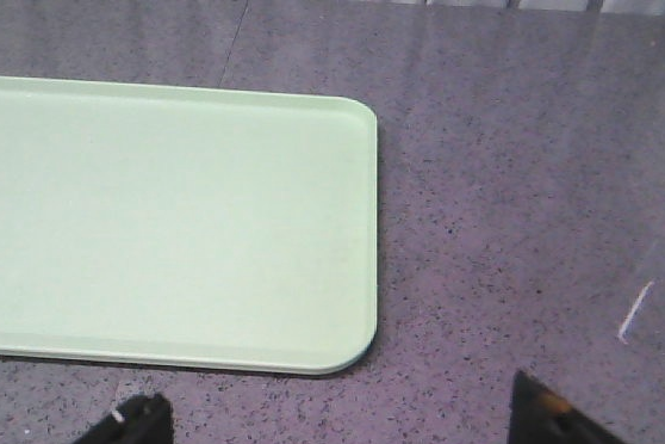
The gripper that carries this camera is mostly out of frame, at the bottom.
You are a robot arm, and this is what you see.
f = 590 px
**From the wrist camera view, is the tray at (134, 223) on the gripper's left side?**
Yep.

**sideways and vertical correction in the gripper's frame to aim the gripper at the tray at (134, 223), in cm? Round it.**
Left 13 cm and down 3 cm.

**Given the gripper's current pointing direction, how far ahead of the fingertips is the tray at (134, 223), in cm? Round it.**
27 cm.

